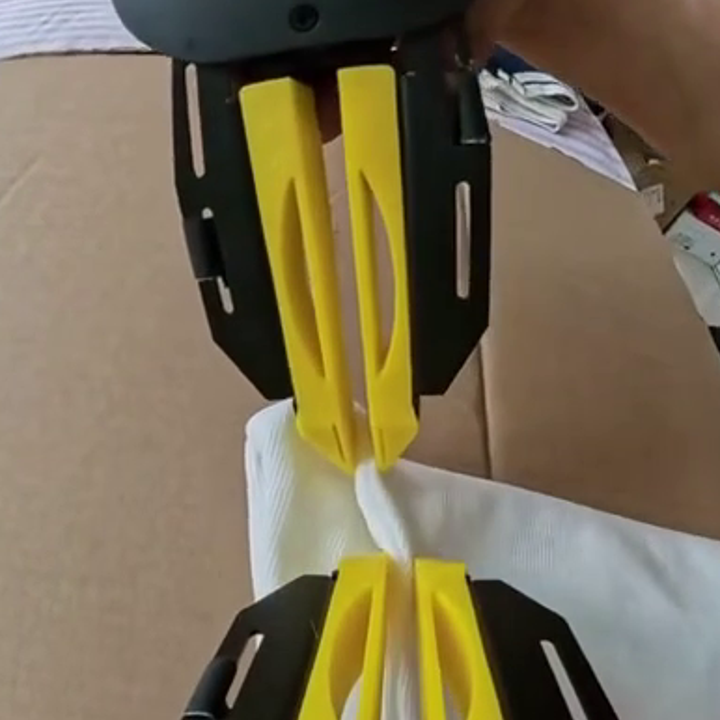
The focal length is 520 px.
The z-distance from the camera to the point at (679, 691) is 243 mm.
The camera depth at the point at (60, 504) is 278 mm.
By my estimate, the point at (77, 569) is 257 mm from the camera.
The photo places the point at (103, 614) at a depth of 244 mm.
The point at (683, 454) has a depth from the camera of 445 mm.
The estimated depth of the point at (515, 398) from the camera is 418 mm.
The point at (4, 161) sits 474 mm from the camera.
